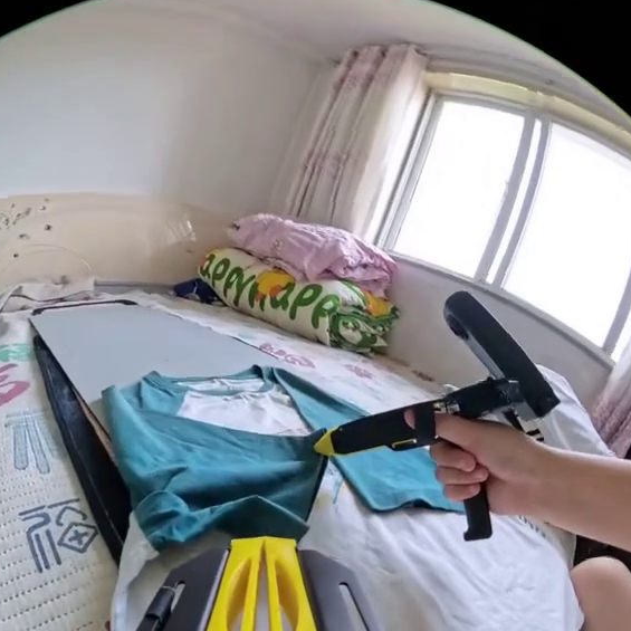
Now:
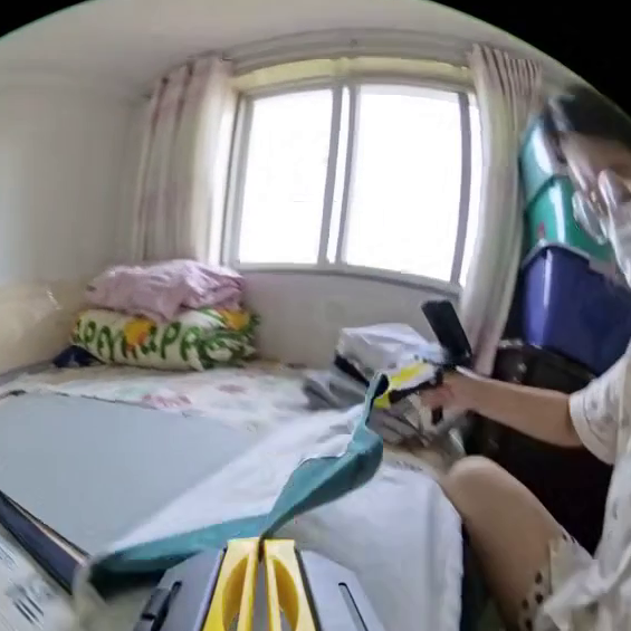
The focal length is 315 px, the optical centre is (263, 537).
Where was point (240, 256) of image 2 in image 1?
[396, 247]
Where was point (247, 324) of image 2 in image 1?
[386, 314]
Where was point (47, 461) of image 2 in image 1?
[138, 370]
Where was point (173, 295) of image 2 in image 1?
[322, 256]
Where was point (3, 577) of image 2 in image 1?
[28, 487]
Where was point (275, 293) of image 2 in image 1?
[424, 293]
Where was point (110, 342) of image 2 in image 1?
[239, 285]
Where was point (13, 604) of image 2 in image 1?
[24, 531]
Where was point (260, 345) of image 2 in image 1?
[392, 342]
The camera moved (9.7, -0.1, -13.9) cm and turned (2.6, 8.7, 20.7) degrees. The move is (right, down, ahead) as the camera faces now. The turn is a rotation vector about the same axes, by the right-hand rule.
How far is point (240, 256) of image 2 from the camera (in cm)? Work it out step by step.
Match in image 1: (396, 247)
Lens distortion: too large to triangulate
Estimated depth ≈ 187.8 cm
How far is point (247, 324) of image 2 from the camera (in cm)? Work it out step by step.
Match in image 1: (386, 314)
Lens distortion: too large to triangulate
Estimated depth ≈ 177.7 cm
